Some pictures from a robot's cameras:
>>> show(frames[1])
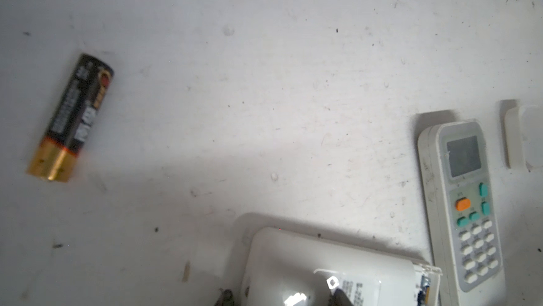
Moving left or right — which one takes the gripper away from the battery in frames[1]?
right
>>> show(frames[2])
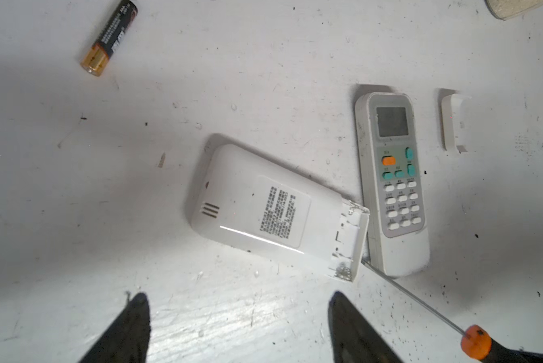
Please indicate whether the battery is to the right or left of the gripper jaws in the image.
left
